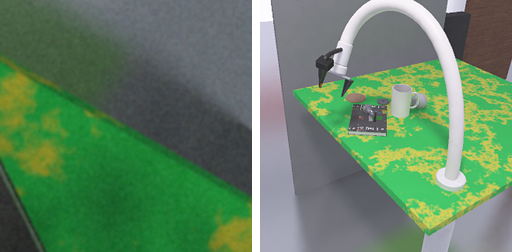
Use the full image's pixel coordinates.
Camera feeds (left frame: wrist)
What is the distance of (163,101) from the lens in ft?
3.622

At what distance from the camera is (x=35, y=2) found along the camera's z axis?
987mm

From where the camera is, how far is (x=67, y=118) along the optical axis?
0.968ft

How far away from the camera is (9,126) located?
0.290 meters
